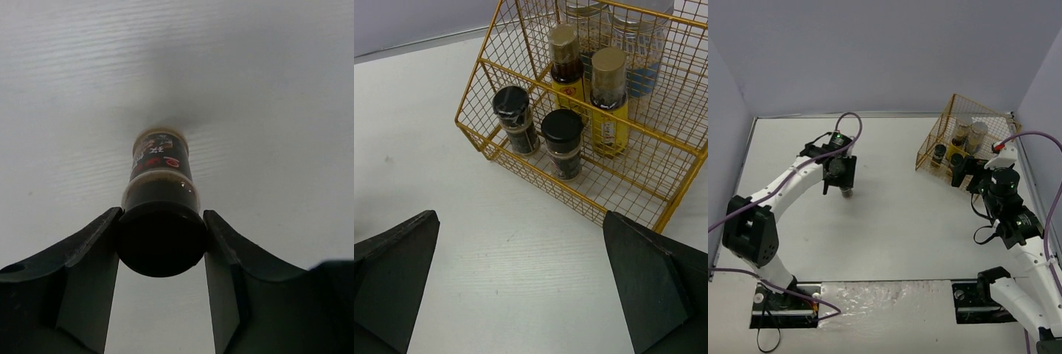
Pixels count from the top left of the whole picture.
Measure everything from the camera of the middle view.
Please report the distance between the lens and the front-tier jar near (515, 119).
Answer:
The distance between the camera and the front-tier jar near (515, 119) comes out to 12.3 inches.
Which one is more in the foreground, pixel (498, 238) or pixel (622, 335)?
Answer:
Pixel (498, 238) and pixel (622, 335) differ in depth, and the closer of them is pixel (622, 335).
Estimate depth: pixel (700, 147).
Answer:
Pixel (700, 147) sits 15.3 inches from the camera.
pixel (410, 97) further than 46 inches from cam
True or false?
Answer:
false
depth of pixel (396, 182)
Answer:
The camera is separated from pixel (396, 182) by 18.8 inches.
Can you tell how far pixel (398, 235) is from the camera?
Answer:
Relative to the camera, pixel (398, 235) sits at a depth of 4.1 inches.
